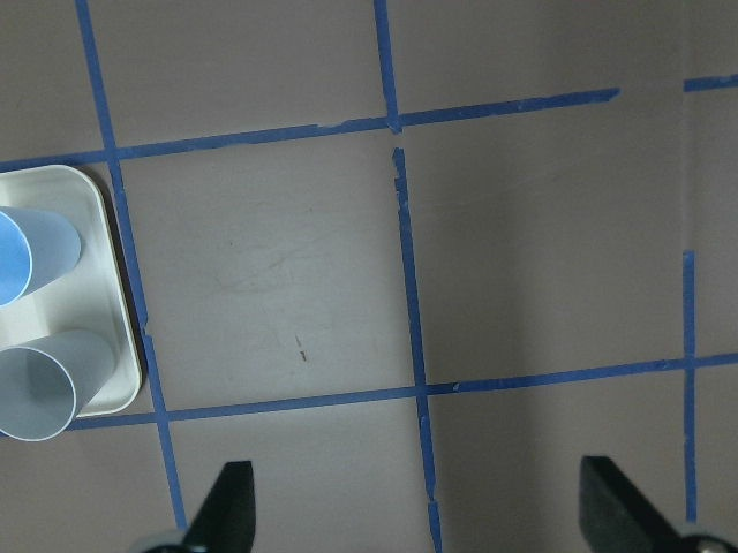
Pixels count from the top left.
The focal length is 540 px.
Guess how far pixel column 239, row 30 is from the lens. Somewhere near 16.8 inches.
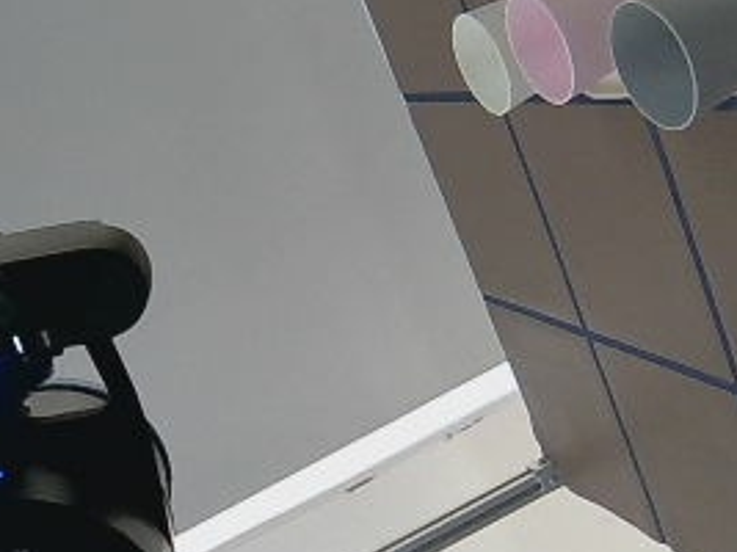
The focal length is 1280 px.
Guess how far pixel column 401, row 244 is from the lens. Somewhere near 94.4 inches.
